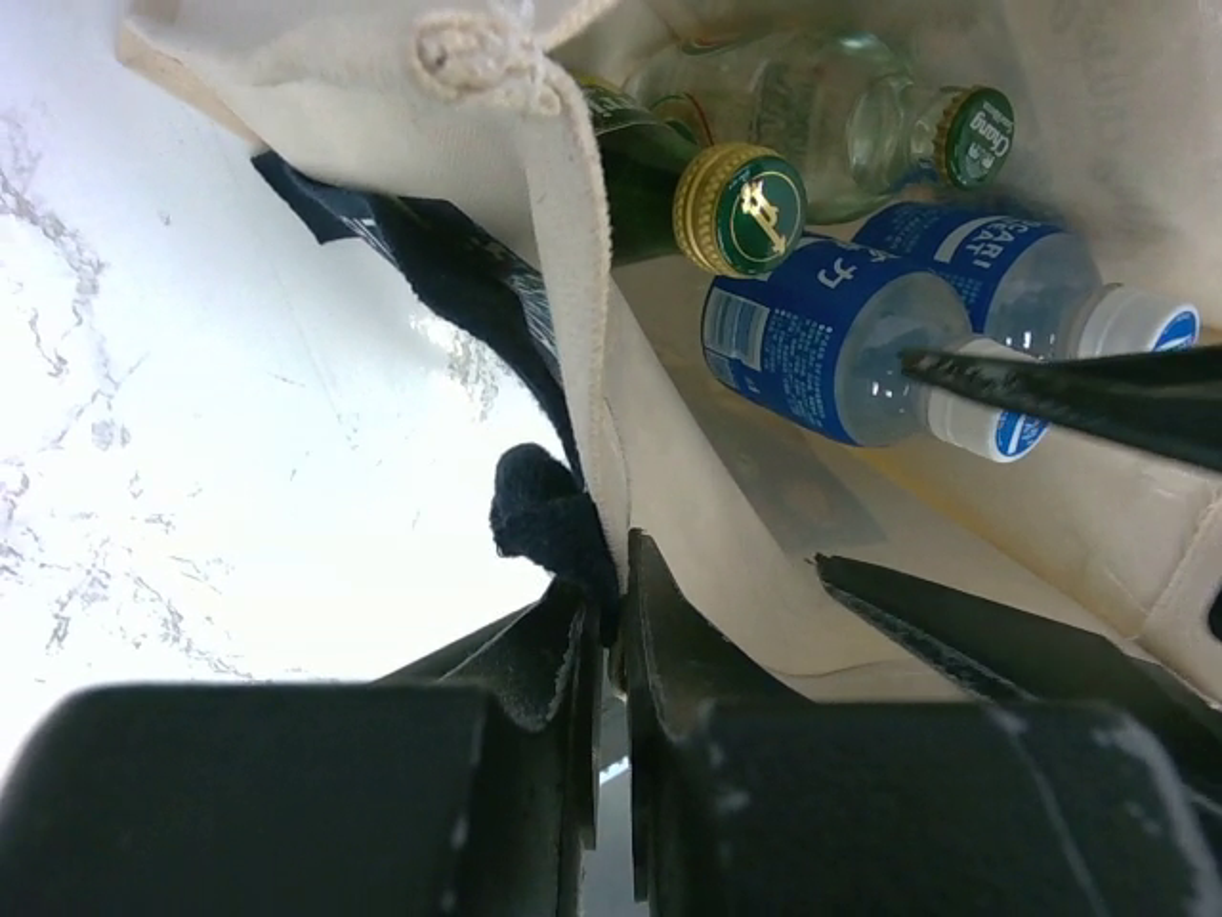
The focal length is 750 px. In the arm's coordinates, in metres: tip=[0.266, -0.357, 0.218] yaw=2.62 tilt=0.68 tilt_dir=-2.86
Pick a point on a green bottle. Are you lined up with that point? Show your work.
Green bottle: pixel (722, 205)
Where the gripper would land, going straight down: (379, 336)
Offset right in the picture ~ 0.036 m
Offset up in the picture ~ 0.063 m
Picture right, in the arm's axes = (cos(yaw), sin(yaw)) = (cos(2.62), sin(2.62)) = (-0.867, 0.498)
Picture up, in the arm's axes = (-sin(yaw), cos(yaw)) = (-0.498, -0.867)
Move = offset right * picture right + offset up * picture up = 0.036 * (-0.867, 0.498) + 0.063 * (-0.498, -0.867) = (-0.063, -0.037) m
Goal = tip + move = (0.266, -0.357) + (-0.063, -0.037) = (0.203, -0.394) m
Distance to move = sqrt((-0.063)**2 + (-0.037)**2) = 0.073 m
Lined up (within 0.02 m)? 0.073 >= 0.02, so no
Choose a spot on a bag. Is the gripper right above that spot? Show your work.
Bag: pixel (1096, 77)
Where the gripper would land, going straight down: (379, 336)
Offset right in the picture ~ 0.164 m
Offset up in the picture ~ 0.091 m
Picture right, in the arm's axes = (cos(yaw), sin(yaw)) = (cos(2.62), sin(2.62)) = (-0.867, 0.498)
Picture up, in the arm's axes = (-sin(yaw), cos(yaw)) = (-0.498, -0.867)
Move = offset right * picture right + offset up * picture up = 0.164 * (-0.867, 0.498) + 0.091 * (-0.498, -0.867) = (-0.188, 0.003) m
Goal = tip + move = (0.266, -0.357) + (-0.188, 0.003) = (0.078, -0.354) m
Distance to move = sqrt((-0.188)**2 + 0.003**2) = 0.188 m
Lined up (within 0.02 m)? 0.188 >= 0.02, so no
